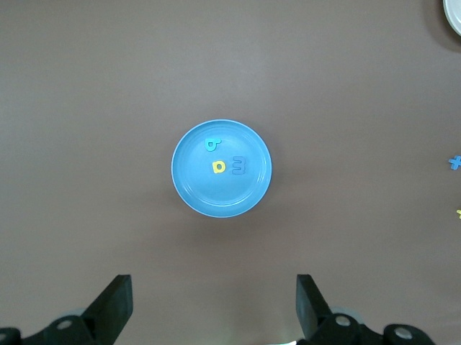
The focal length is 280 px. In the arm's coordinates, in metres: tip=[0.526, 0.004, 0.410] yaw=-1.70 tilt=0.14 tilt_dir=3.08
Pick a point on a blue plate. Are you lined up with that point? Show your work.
Blue plate: at (221, 165)
Where the gripper would land: (225, 161)
Error right in the image ~ -0.009 m
Error up in the image ~ -0.008 m
Image right, in the arm's axes = (cos(yaw), sin(yaw)) = (cos(-1.70), sin(-1.70)) = (-0.129, -0.992)
Image up, in the arm's axes = (-sin(yaw), cos(yaw)) = (0.992, -0.129)
Move = error right * image right + error up * image up = -0.009 * (-0.129, -0.992) + (-0.008) * (0.992, -0.129) = (-0.007, 0.010) m
Goal = tip + move = (0.526, 0.004) + (-0.007, 0.010) = (0.519, 0.014) m
Distance to move = sqrt((-0.007)**2 + 0.010**2) = 0.012 m
Lined up (within 0.02 m)? 0.012 < 0.02, so yes
